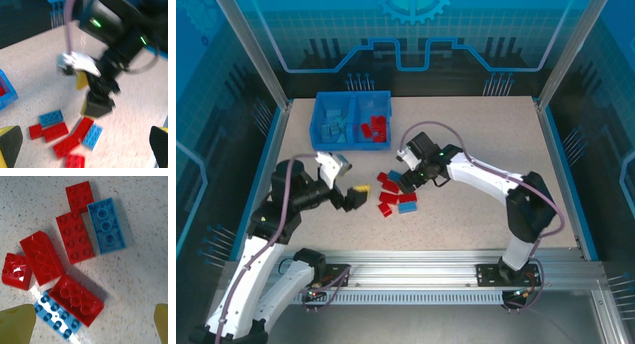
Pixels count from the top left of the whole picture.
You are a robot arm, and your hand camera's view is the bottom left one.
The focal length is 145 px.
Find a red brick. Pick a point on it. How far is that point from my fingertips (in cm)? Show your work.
Where the fingertips would meet: at (94, 311), depth ≈ 9.3 cm
Red brick: at (77, 300), depth ≈ 17.7 cm
Forward = object depth − fingertip depth = 17.7 − 9.3 = 8.4 cm
Right of the fingertips ≈ -2.0 cm
Down from the fingertips ≈ 1.8 cm
Straight-line distance = √(forward² + right² + down²) = √(8.4² + (-2.0)² + 1.8²) = 8.8 cm
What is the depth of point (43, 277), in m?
0.18
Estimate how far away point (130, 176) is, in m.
0.19
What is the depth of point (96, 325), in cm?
19.2
